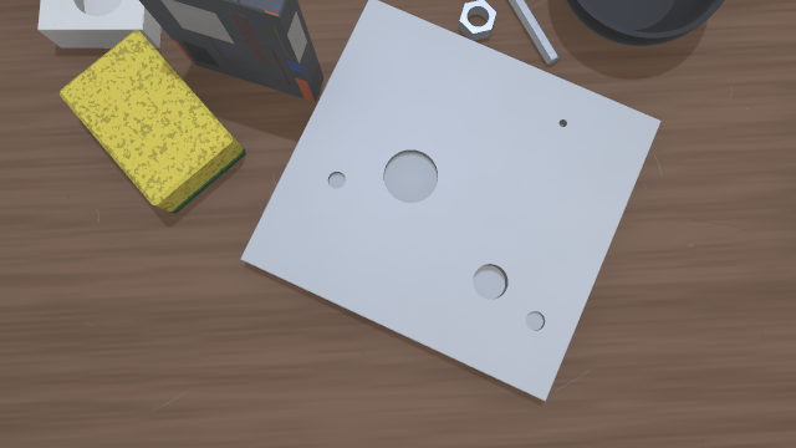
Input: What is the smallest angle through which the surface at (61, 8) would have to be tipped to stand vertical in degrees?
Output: 90
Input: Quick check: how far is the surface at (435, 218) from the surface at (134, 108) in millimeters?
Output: 174
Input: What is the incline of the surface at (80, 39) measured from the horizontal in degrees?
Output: 90
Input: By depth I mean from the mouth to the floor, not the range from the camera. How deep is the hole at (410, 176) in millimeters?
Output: 6
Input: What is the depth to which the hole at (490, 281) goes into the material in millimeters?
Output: 10
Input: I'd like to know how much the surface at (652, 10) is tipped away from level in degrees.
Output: 0
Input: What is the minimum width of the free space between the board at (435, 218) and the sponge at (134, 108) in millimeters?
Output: 28
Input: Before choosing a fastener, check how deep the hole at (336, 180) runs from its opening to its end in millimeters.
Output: 4
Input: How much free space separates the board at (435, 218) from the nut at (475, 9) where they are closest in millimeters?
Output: 5
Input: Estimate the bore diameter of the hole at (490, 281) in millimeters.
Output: 19
